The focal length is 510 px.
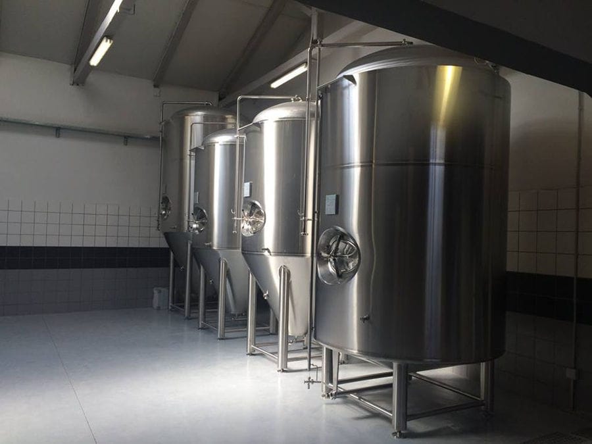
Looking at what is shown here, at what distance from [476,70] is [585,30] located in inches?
29.5

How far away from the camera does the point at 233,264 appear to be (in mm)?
5191

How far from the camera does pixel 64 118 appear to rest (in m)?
6.64

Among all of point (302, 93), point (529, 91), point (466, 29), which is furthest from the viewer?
point (302, 93)

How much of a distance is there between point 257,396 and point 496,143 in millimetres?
2230

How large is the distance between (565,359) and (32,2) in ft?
20.7

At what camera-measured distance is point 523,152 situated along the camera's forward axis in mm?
3682

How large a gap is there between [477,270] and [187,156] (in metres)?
4.47

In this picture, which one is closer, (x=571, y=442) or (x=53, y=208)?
(x=571, y=442)

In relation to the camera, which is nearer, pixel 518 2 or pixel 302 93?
pixel 518 2

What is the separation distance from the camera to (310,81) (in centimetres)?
345

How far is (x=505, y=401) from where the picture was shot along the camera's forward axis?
11.4ft

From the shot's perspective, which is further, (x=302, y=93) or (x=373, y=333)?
(x=302, y=93)

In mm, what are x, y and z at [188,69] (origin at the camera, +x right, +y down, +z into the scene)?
(-1514, -2149, 7125)

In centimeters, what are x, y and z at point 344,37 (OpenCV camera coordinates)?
(48, -185, 506)

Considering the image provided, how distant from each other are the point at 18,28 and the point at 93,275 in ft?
10.4

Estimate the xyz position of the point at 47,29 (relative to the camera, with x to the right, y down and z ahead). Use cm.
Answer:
(-299, -231, 607)

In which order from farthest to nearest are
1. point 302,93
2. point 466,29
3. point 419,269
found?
point 302,93
point 419,269
point 466,29

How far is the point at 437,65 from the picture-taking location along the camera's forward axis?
278 cm

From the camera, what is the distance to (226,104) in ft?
24.8

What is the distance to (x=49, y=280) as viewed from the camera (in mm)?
6562

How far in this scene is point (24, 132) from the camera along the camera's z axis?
642 centimetres

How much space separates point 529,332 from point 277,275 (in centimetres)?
191
